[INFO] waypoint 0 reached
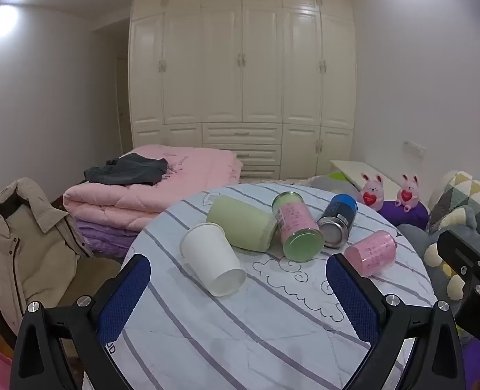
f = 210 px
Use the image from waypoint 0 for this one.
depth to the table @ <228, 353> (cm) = 17.9
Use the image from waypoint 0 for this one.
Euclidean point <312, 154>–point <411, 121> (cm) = 113.3
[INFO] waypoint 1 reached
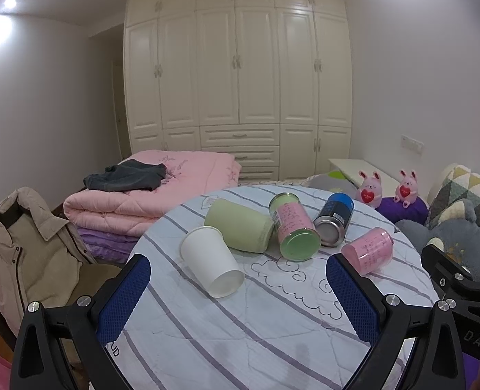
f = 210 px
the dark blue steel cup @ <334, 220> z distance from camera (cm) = 33.1
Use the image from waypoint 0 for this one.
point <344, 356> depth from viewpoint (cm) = 16.1
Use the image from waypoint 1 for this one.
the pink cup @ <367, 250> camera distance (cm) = 25.6
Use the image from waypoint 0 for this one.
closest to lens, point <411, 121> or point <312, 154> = point <411, 121>
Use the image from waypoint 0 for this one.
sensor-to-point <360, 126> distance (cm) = 180.9
